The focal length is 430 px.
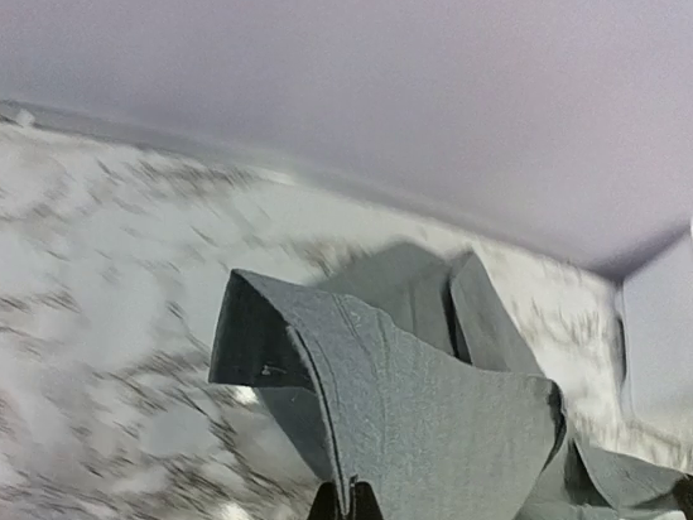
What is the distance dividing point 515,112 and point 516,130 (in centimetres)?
2.2

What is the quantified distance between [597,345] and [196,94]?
0.568 metres

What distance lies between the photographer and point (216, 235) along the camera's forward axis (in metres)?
0.357

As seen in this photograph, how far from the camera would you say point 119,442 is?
250mm

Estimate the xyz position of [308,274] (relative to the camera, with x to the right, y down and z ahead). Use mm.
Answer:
(-33, 13, 375)

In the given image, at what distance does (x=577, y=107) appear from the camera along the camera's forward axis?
1.127 ft

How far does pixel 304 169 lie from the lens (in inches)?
16.93

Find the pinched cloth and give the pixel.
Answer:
(436,423)

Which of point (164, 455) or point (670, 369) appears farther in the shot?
point (670, 369)

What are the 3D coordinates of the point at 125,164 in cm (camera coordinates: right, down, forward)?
(-20.2, -8.9, 35.0)

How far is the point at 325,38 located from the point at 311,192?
15.8 centimetres

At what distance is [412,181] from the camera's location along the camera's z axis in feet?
1.481

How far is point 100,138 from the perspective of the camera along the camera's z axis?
1.149ft

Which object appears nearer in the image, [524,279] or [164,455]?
[164,455]

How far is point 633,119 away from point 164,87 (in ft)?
1.472

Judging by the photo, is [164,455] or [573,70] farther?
[573,70]

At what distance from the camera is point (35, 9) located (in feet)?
0.823

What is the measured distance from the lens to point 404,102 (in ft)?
1.178
